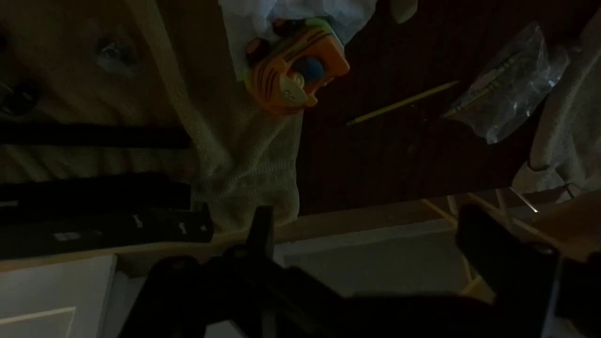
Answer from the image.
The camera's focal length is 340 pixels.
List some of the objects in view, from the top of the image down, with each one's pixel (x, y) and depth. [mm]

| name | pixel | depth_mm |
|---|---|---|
| clear plastic bag | [114, 51] | 361 |
| orange tiger toy car | [285, 80] | 368 |
| clear plastic bag | [510, 87] | 491 |
| black bar | [74, 134] | 415 |
| beige towel | [566, 150] | 641 |
| beige towel | [242, 158] | 498 |
| black bar | [26, 203] | 445 |
| black bar | [102, 231] | 464 |

